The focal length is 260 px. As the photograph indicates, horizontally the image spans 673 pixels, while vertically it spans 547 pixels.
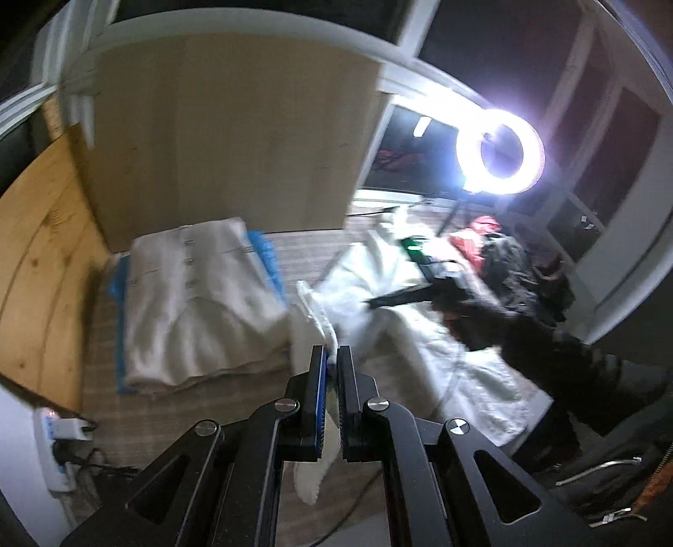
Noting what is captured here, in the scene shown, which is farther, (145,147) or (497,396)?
(497,396)

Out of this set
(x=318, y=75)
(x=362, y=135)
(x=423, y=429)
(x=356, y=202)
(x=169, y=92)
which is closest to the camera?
(x=423, y=429)

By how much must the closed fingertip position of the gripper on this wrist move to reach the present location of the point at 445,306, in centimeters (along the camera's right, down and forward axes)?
(15.3, -0.3, 19.9)

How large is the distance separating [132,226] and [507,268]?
914mm

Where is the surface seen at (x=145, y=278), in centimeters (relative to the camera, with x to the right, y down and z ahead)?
(-26.8, -0.7, 29.9)

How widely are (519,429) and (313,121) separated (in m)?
0.730

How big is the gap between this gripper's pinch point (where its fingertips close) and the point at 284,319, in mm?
216

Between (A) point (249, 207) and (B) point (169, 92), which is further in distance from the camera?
(A) point (249, 207)

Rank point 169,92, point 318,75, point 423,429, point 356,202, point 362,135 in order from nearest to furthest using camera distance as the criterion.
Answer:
point 423,429
point 169,92
point 318,75
point 362,135
point 356,202

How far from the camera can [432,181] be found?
78.5 cm

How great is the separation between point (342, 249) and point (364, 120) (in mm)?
279

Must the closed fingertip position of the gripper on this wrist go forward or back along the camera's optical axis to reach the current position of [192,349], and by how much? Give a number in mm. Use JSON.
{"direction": "forward", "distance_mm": 150}

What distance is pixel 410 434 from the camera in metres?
0.062

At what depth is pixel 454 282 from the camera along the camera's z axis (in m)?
0.317

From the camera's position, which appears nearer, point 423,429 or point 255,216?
point 423,429

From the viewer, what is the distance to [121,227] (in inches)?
14.57

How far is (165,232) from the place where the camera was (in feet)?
1.129

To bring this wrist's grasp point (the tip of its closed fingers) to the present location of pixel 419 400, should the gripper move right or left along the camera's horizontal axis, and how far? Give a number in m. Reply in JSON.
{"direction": "right", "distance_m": 0.137}

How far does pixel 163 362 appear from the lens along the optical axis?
10.13 inches

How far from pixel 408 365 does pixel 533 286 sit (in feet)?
1.695

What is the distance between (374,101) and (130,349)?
0.585 metres

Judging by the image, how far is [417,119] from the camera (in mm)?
588

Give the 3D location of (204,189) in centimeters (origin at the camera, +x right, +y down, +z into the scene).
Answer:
(-23.9, -17.4, 41.9)

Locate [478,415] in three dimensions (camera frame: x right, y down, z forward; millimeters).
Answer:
(259, 235, 366)

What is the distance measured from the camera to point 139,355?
0.240 m

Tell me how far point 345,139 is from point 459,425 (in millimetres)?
524

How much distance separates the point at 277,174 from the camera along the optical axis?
1.530 feet
